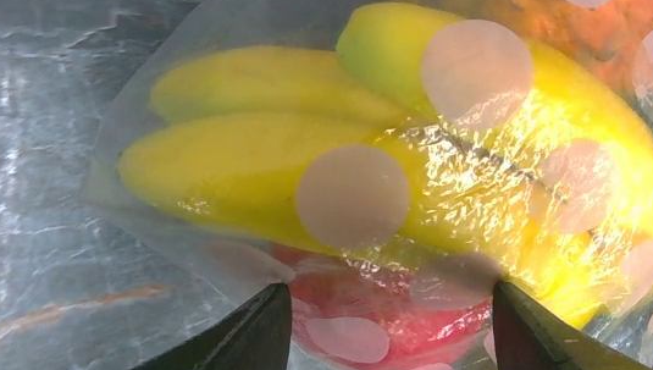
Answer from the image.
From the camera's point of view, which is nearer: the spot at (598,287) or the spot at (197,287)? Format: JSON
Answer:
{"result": "spot at (598,287)"}
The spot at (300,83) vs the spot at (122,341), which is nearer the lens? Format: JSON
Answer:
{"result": "spot at (300,83)"}
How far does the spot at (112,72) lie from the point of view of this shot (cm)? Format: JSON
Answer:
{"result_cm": 18.8}
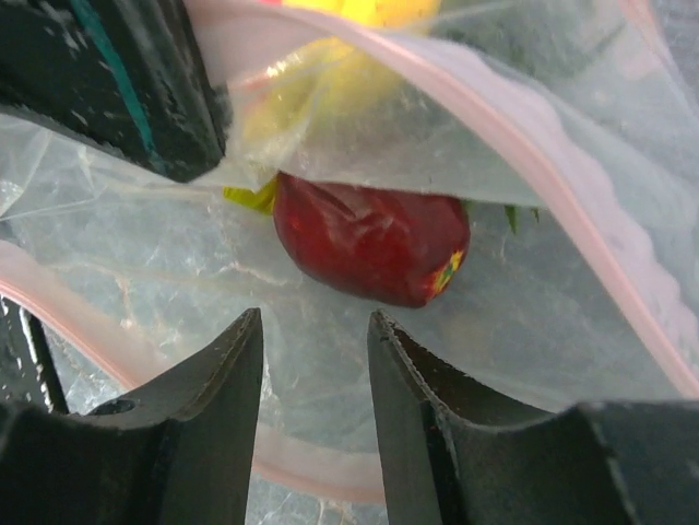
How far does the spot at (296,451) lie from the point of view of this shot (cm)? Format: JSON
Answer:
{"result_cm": 22.3}
